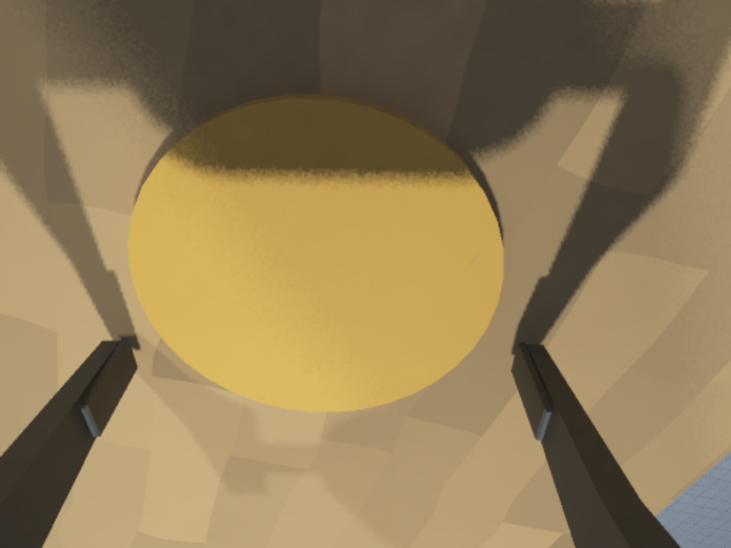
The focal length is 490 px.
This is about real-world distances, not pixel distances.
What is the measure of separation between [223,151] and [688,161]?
102 mm

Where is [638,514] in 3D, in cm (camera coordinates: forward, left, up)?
(8.8, -4.9, -4.3)

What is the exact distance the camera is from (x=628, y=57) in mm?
97

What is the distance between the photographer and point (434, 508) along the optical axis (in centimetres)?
18.5

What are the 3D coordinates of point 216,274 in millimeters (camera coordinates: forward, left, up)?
(121, 37, 0)

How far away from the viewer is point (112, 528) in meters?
0.192

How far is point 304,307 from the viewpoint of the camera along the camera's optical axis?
0.416ft

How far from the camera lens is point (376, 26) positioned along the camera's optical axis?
0.094m

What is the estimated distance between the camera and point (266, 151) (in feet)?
0.340

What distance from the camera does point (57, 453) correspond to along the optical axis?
10.5cm

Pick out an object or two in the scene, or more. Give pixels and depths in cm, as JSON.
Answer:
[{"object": "coaster", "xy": [316, 253], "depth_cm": 11.8}]

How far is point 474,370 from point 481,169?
0.063 meters

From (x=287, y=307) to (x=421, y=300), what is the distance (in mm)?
35

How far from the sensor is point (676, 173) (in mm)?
111

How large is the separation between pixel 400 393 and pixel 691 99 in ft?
0.331
